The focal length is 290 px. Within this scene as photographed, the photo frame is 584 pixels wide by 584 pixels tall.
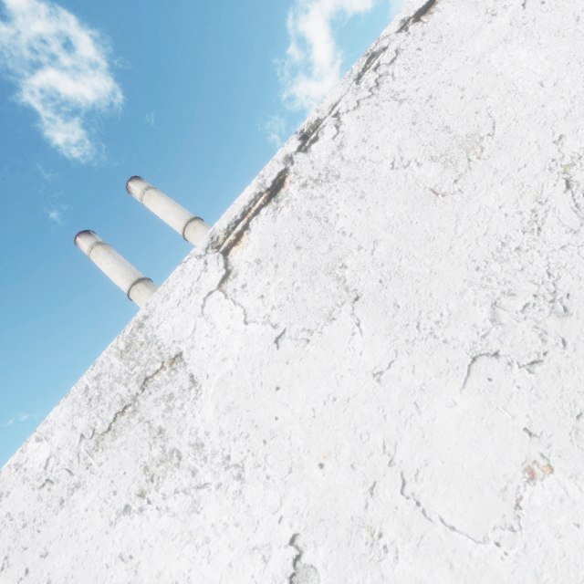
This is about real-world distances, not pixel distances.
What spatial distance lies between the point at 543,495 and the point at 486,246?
129 centimetres

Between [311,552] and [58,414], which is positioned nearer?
[311,552]

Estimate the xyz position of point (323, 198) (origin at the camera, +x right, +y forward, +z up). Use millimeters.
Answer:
(219, 2035, 652)

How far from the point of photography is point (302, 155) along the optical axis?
7.10 feet

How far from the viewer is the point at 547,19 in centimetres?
215

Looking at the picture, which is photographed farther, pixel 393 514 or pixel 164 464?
pixel 164 464

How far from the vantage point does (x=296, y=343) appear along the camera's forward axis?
70.2 inches

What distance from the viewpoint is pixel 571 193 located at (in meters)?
1.77

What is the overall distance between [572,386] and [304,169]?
2.03 meters

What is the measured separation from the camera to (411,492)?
148 cm

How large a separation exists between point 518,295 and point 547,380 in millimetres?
468

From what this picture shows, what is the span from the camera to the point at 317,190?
206 centimetres

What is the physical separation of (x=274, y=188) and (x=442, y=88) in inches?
56.3

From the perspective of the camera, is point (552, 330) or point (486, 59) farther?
point (486, 59)

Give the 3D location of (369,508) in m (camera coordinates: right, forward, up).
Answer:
(0.39, 1.49, -1.10)

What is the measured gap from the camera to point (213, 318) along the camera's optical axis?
192 centimetres

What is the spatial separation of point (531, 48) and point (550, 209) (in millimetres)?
1311

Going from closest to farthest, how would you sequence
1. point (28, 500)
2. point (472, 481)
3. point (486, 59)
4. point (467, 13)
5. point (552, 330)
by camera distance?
1. point (472, 481)
2. point (552, 330)
3. point (28, 500)
4. point (486, 59)
5. point (467, 13)

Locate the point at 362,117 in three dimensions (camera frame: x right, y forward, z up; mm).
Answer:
(526, 2174, 1301)

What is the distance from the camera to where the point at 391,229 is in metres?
1.89

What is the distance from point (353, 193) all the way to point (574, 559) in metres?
2.17

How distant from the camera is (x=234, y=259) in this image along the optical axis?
2012 mm

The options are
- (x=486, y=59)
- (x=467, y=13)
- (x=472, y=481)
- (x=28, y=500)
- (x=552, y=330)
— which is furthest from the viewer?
(x=467, y=13)
